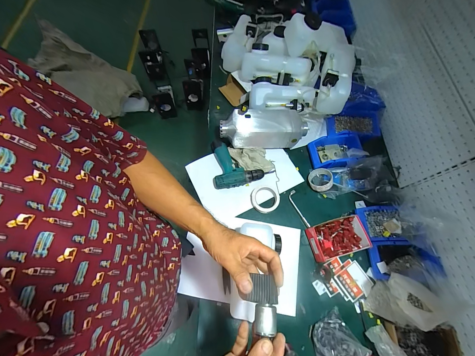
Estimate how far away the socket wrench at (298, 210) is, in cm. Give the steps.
Opposite edges: (290, 191), (306, 227)
True size parallel to the image plane ~ 14.8 cm
Size in pixels = sqrt((306 - 290)**2 + (227 - 191)**2) = 39 px
Focal length ~ 210 px
Depth = focal length * true size / size in pixels = 210 * 14.8 / 39 = 79.7 cm
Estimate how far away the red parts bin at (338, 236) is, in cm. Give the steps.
Opposite edges: (310, 247), (365, 229)
True size parallel to the image plane ~ 19.5 cm
Size in pixels = sqrt((365 - 310)**2 + (247 - 229)**2) = 58 px
Depth = focal length * true size / size in pixels = 210 * 19.5 / 58 = 70.6 cm
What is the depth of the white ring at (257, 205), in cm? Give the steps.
Opposite edges: (250, 199), (279, 199)
True size parallel to the image plane ~ 10.8 cm
Size in pixels = 279 - 250 = 29 px
Depth = focal length * true size / size in pixels = 210 * 10.8 / 29 = 78.2 cm
